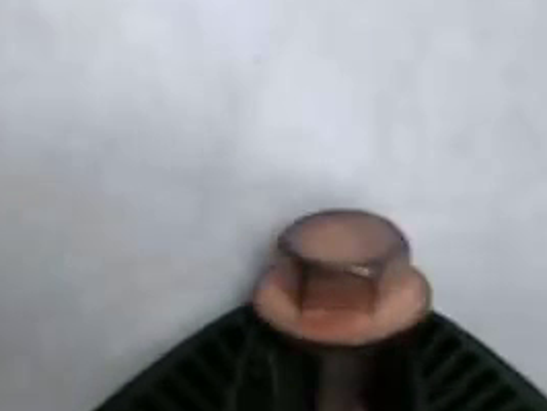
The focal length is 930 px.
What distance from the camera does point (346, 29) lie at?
106mm

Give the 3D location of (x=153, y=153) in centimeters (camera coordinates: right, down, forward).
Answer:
(-1.4, -0.6, 11.3)

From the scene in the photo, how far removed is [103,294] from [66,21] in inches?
1.35

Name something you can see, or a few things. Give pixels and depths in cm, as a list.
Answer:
- copper bolt (342, 280): 10.7 cm

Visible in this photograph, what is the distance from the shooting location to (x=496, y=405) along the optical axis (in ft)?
0.337

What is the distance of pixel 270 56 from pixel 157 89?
0.014m

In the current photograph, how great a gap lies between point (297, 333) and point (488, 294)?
25 millimetres

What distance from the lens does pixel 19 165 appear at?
0.379 feet

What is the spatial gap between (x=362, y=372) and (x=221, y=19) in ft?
0.147

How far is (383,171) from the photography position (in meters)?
0.111

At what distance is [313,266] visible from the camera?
0.108 m

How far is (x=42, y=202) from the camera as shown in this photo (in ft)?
0.384

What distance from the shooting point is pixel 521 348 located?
0.385 ft

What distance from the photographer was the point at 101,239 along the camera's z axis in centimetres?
11.8

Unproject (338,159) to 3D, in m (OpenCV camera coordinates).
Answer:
(0.008, -0.006, 0.111)
